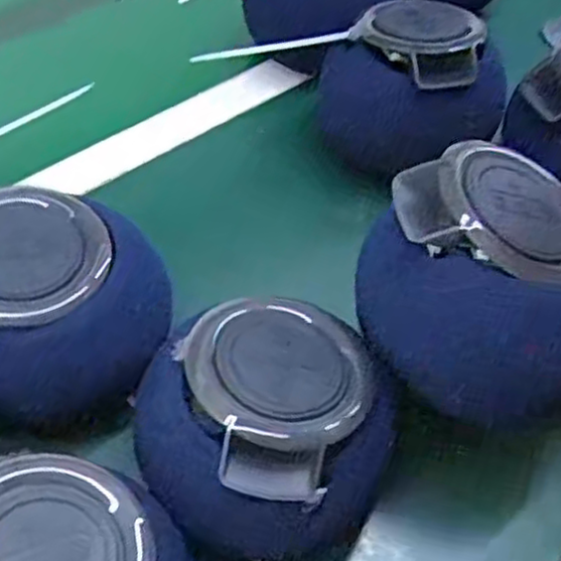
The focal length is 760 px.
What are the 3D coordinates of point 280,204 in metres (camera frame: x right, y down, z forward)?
(0.000, -0.061, 0.602)

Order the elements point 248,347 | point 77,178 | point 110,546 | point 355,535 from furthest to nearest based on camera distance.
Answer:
point 77,178, point 355,535, point 248,347, point 110,546

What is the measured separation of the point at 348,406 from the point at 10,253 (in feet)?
0.637

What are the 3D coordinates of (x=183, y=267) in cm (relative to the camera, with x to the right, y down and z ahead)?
(-7.7, -1.0, 59.6)

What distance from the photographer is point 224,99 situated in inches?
26.98

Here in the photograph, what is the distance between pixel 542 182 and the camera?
1.300 feet

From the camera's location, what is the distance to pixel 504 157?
1.296 ft

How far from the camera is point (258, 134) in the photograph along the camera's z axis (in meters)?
0.599

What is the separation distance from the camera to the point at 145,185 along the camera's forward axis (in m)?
0.585

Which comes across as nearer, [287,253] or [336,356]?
[336,356]

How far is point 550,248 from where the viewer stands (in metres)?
0.363

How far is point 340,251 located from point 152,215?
0.151 m

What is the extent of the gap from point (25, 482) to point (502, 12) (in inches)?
24.82

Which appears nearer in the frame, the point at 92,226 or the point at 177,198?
the point at 92,226

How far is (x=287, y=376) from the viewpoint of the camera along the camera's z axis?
35.9cm

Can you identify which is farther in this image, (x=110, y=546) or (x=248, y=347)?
(x=248, y=347)

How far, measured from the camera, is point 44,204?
1.387 feet

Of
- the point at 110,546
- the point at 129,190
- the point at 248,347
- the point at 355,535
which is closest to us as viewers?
the point at 110,546

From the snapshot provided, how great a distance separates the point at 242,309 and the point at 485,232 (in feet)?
0.419

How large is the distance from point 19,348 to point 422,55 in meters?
0.324

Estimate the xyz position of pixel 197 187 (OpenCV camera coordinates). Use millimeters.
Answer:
(-66, -73, 593)

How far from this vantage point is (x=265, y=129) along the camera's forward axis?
23.65 inches

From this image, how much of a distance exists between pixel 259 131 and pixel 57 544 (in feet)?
1.236
